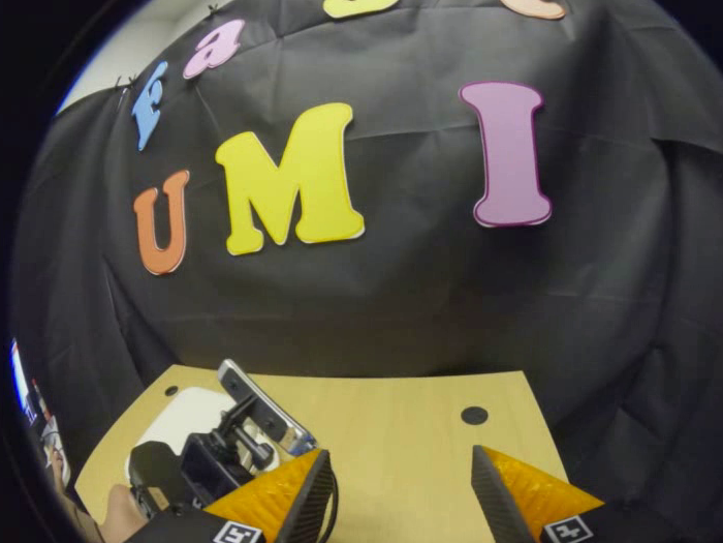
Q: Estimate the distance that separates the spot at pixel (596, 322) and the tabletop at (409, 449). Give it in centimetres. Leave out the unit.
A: 49.7
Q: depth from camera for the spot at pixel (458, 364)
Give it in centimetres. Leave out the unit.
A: 68.6
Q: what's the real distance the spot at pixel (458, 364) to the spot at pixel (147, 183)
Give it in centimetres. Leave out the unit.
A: 92.7
